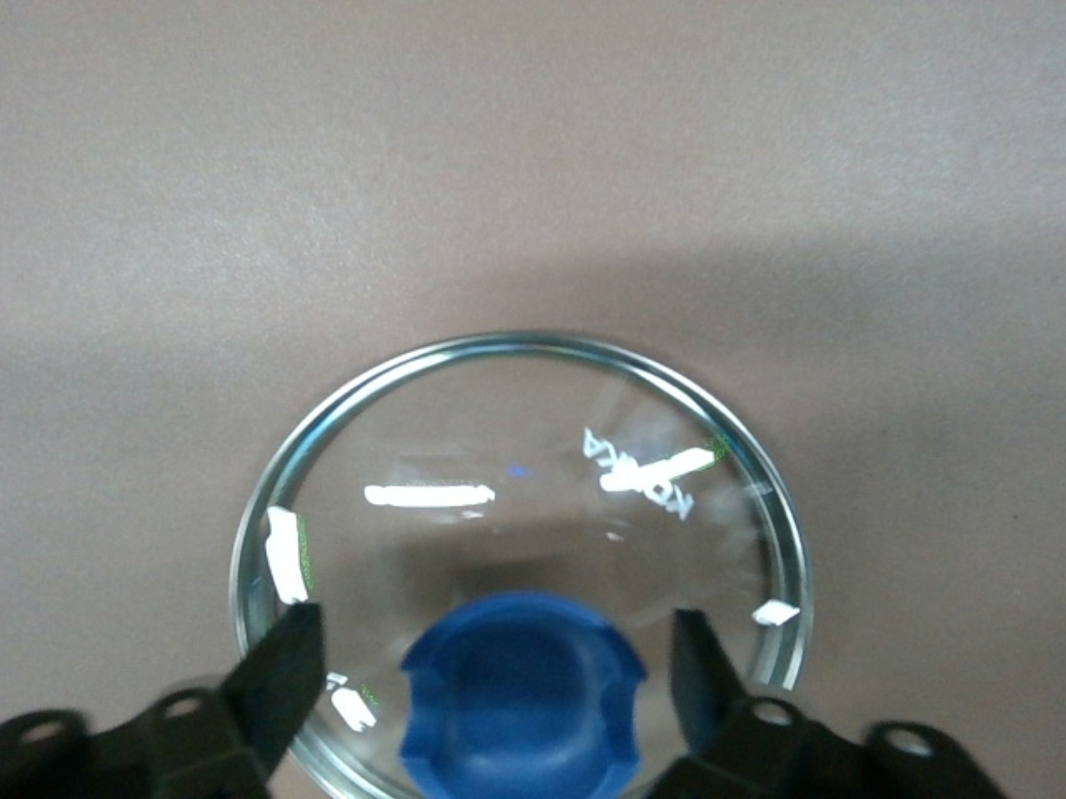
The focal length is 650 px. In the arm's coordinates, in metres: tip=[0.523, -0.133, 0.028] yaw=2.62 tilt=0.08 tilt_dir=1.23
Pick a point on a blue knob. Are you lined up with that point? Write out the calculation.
Blue knob: at (523, 693)
Spot straight below the gripper: (497, 650)
Gap right in the image ≈ 0.006 m
Gap up in the image ≈ -0.003 m
Image right, in the arm's axes = (cos(yaw), sin(yaw)) = (cos(2.62), sin(2.62)) = (-0.867, 0.498)
Image up, in the arm's axes = (-sin(yaw), cos(yaw)) = (-0.498, -0.867)
Move = gap right × image right + gap up × image up = 0.006 × (-0.867, 0.498) + (-0.003) × (-0.498, -0.867) = (-0.004, 0.006) m
Goal = tip + move = (0.523, -0.133) + (-0.004, 0.006) = (0.519, -0.127) m
Distance to move = √((-0.004)² + 0.006²) = 0.007 m
Lined up (within 0.02 m)? 0.007 < 0.02, so yes
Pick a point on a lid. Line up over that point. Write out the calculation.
Lid: at (535, 500)
Spot straight below the gripper: (497, 650)
Gap right in the image ≈ 0.011 m
Gap up in the image ≈ 0.029 m
Image right, in the arm's axes = (cos(yaw), sin(yaw)) = (cos(2.62), sin(2.62)) = (-0.867, 0.498)
Image up, in the arm's axes = (-sin(yaw), cos(yaw)) = (-0.498, -0.867)
Move = gap right × image right + gap up × image up = 0.011 × (-0.867, 0.498) + 0.029 × (-0.498, -0.867) = (-0.024, -0.020) m
Goal = tip + move = (0.523, -0.133) + (-0.024, -0.020) = (0.499, -0.153) m
Distance to move = √((-0.024)² + (-0.020)²) = 0.031 m
Already lined up (within 0.02 m)? 0.031 ≥ 0.02, so no
